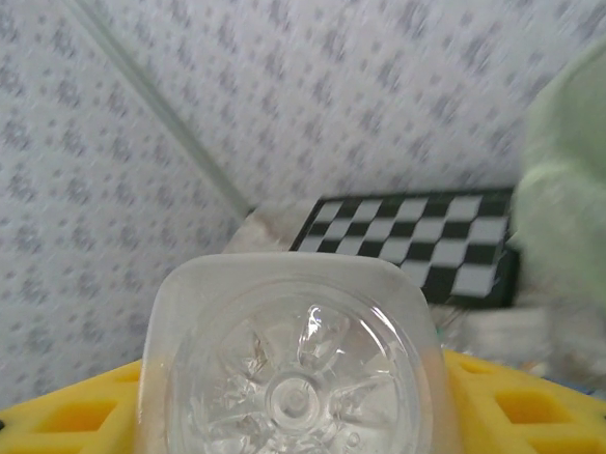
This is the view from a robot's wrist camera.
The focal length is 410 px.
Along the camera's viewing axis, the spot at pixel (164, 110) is 0.83 m out.
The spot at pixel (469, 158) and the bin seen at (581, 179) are 0.40 m apart.
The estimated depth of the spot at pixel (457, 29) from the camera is 0.46 m.
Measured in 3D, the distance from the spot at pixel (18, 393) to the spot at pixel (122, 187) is 0.39 m.
